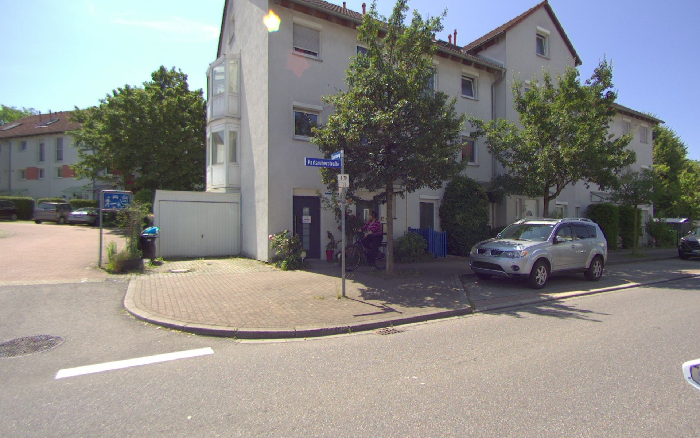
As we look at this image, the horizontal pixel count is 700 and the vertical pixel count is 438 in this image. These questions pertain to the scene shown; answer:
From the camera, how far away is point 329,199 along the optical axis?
1253 centimetres

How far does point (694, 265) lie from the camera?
1324cm

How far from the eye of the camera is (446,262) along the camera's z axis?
38.9 ft

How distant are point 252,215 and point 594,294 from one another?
10.3m

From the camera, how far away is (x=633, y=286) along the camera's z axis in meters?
8.98

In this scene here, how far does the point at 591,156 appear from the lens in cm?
1109

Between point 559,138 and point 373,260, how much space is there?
281 inches

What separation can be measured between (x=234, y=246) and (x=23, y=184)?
34847mm

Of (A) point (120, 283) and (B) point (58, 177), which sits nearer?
(A) point (120, 283)

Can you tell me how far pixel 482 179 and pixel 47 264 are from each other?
14404mm

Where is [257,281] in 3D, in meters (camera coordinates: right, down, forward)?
(-2.12, 1.29, 7.98)

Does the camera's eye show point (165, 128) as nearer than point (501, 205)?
No

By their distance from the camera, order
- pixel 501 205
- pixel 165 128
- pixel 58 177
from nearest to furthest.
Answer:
pixel 501 205, pixel 165 128, pixel 58 177

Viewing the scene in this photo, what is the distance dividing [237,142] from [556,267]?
477 inches

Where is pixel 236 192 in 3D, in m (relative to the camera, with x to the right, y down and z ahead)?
(-4.71, -1.11, 14.48)

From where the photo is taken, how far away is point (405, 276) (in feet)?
29.6

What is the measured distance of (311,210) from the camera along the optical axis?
12393 mm

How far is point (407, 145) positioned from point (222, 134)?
874 cm

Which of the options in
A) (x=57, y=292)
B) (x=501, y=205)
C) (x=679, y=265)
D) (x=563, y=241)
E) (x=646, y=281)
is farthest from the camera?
(x=501, y=205)

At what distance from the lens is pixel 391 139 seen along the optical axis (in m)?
8.73

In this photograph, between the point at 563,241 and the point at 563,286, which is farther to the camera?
the point at 563,241

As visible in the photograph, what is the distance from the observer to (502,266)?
8598mm

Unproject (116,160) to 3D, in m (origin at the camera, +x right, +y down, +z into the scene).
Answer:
(-15.47, -3.87, 23.54)
